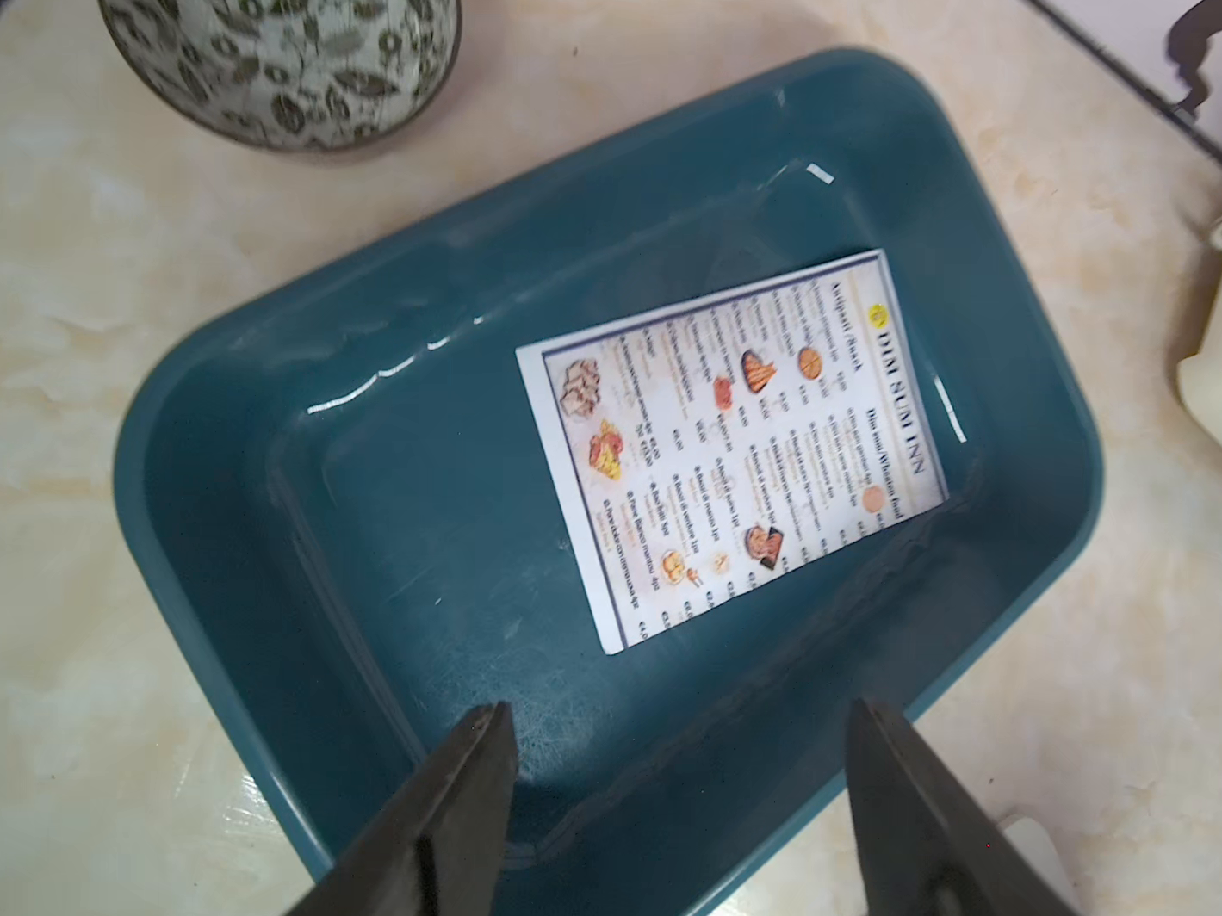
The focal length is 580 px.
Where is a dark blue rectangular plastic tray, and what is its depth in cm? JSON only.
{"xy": [350, 543], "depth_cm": 23.7}
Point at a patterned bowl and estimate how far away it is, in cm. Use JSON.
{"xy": [286, 27], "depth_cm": 24.0}
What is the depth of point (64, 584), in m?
0.220
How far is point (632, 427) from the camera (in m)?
0.275
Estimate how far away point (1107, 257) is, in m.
0.384
